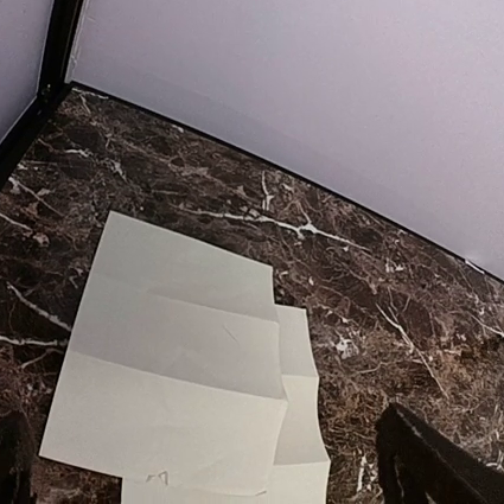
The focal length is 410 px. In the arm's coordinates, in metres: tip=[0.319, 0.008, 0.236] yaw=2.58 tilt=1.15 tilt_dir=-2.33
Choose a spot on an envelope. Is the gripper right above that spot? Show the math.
Envelope: at (168, 394)
Going straight down, the gripper lands at: (83, 476)
Offset right in the picture ≈ 0.064 m
Offset up in the picture ≈ 0.075 m
Picture right, in the arm's axes = (cos(yaw), sin(yaw)) = (cos(2.58), sin(2.58)) = (-0.846, 0.533)
Picture up, in the arm's axes = (-sin(yaw), cos(yaw)) = (-0.533, -0.846)
Move = offset right × picture right + offset up × picture up = 0.064 × (-0.846, 0.533) + 0.075 × (-0.533, -0.846) = (-0.094, -0.029) m
Goal = tip + move = (0.319, 0.008) + (-0.094, -0.029) = (0.225, -0.021) m
Length of the move = √((-0.094)² + (-0.029)²) = 0.098 m
Lined up (within 0.02 m)? 0.098 ≥ 0.02, so no
